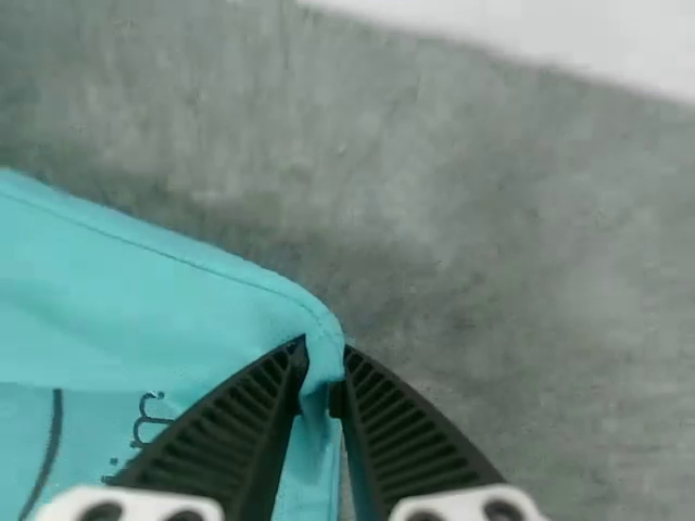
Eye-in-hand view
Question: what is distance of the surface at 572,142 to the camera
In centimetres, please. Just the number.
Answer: 24.4

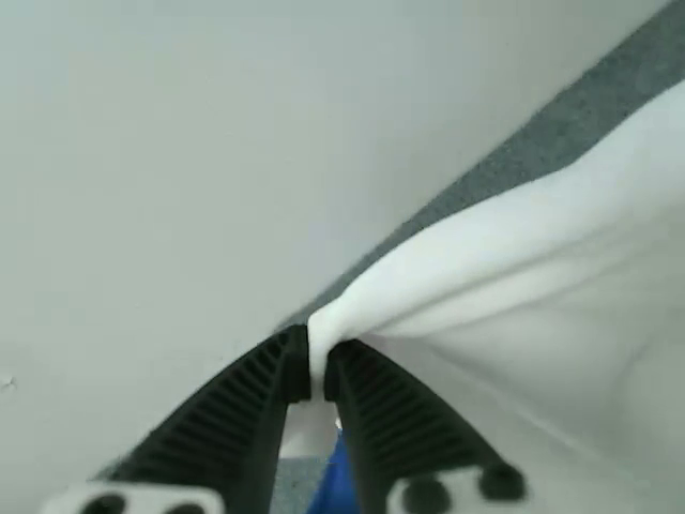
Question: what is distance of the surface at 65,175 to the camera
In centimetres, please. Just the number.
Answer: 43.2

